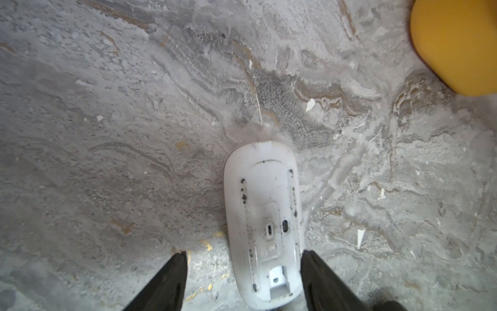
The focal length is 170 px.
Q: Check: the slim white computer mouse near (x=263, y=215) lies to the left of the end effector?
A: No.
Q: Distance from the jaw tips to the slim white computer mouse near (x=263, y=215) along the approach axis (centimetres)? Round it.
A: Something like 2 centimetres.
